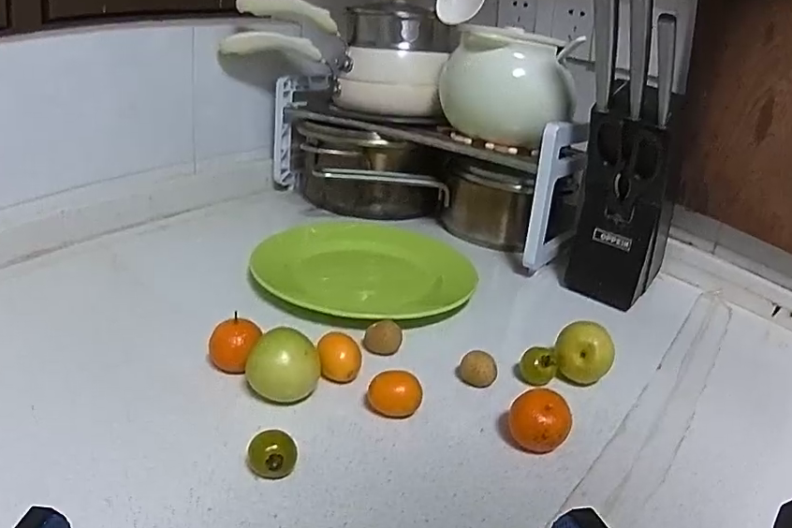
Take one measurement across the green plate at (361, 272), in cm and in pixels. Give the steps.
Actual size ≈ 22.3 cm
Edge pixels: (250, 271), (476, 271)
Apparent size = 476 − 250 = 226 px
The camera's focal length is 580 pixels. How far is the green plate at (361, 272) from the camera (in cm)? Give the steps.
Depth = focal length × actual size / apparent size = 580 × 22.3 / 226 = 57.2 cm
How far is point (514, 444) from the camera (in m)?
0.364
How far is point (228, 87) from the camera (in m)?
0.710
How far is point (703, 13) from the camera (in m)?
0.468
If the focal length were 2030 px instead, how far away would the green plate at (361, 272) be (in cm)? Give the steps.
Depth = focal length × actual size / apparent size = 2030 × 22.3 / 226 = 200.3 cm
